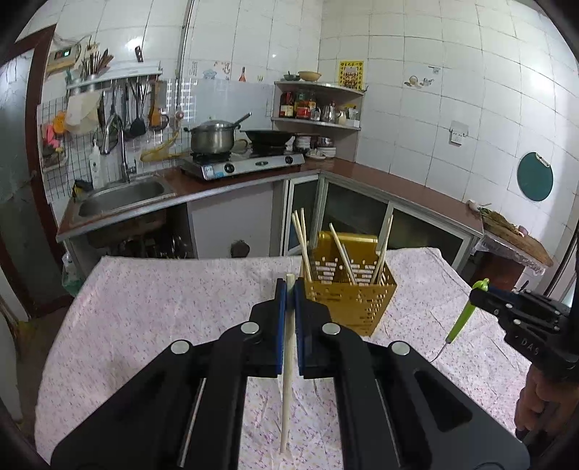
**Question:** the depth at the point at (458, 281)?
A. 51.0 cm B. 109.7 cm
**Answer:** A. 51.0 cm

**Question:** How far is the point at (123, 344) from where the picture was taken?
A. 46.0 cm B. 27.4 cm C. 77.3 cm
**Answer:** B. 27.4 cm

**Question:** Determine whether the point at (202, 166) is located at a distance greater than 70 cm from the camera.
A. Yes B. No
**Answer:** A. Yes

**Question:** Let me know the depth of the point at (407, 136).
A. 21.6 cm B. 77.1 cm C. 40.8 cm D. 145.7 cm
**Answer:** D. 145.7 cm

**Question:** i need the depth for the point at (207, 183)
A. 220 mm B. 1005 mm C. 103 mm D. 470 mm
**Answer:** B. 1005 mm

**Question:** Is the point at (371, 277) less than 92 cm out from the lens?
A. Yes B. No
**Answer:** A. Yes

